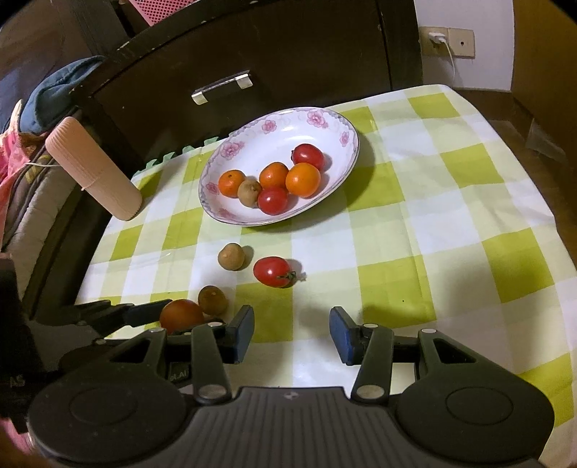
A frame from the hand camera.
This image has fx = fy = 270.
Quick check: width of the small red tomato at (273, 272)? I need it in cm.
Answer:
2.8 centimeters
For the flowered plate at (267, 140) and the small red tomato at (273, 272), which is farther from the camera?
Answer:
the flowered plate
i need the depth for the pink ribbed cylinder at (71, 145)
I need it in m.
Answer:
0.234 meters
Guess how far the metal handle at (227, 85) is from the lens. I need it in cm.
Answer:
30.3 centimeters
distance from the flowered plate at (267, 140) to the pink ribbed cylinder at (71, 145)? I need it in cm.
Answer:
26.3 centimeters
